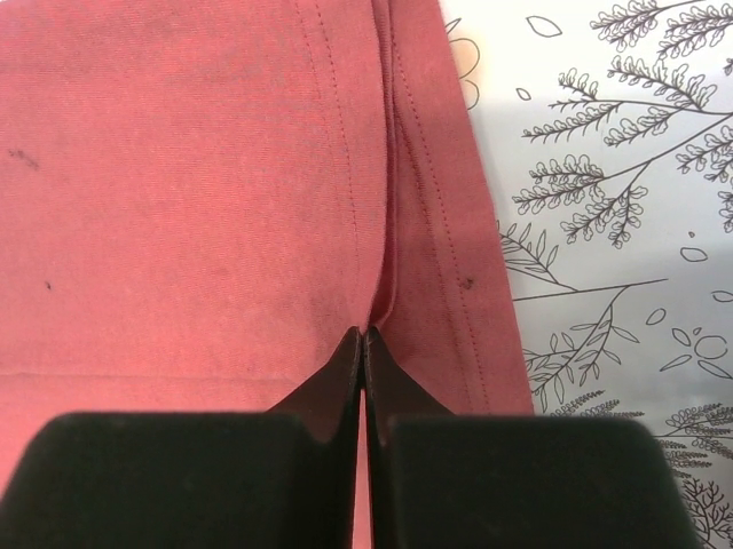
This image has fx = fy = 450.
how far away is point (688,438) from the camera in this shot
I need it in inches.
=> 5.5 in.
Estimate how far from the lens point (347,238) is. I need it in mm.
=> 148 mm.
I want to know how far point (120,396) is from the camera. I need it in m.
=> 0.199 m.
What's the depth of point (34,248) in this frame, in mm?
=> 188 mm.
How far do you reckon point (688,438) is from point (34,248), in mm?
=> 255 mm.
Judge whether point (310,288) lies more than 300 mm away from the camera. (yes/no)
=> No.
